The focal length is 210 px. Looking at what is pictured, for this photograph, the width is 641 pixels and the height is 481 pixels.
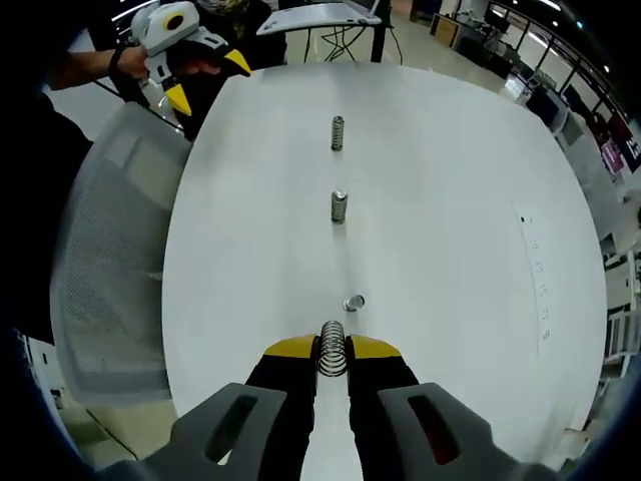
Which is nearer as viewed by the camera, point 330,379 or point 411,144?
point 330,379

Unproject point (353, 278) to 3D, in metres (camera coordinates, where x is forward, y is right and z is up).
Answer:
(0.231, 0.026, -0.036)

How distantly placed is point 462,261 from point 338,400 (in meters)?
0.226

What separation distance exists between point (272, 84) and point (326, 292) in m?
0.446

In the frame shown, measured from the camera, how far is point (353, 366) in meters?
0.078

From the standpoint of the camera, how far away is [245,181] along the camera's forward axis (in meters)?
0.272

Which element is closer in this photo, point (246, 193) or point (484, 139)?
point (246, 193)

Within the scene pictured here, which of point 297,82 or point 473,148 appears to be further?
point 297,82

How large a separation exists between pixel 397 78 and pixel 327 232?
44.2cm

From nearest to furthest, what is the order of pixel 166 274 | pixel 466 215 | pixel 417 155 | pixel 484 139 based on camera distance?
1. pixel 166 274
2. pixel 466 215
3. pixel 417 155
4. pixel 484 139

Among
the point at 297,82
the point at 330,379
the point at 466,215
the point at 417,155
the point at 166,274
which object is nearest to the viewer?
the point at 330,379

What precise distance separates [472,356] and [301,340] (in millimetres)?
237

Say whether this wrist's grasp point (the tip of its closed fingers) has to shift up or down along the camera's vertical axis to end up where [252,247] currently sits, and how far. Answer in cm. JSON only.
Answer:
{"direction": "up", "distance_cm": 5.9}

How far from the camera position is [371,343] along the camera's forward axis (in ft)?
0.313

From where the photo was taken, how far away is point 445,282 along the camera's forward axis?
229 millimetres

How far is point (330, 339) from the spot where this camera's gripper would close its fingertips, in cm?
0.4

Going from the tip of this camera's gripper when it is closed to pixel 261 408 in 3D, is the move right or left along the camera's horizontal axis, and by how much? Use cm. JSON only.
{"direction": "left", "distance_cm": 2.4}

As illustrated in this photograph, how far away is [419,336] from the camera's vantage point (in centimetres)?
20.9

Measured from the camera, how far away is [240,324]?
21.3 centimetres

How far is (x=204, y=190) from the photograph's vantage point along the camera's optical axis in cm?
26.9

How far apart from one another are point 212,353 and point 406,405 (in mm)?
235

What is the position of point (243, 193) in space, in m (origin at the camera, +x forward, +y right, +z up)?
(0.266, -0.115, 0.069)

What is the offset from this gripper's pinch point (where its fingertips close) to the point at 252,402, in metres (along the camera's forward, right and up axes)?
(-0.074, -0.029, 0.011)

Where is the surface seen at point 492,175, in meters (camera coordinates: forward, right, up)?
(0.285, 0.295, 0.125)

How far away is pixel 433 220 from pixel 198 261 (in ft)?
1.012

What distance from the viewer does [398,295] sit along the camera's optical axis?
225 mm

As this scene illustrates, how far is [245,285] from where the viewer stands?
22.7 centimetres
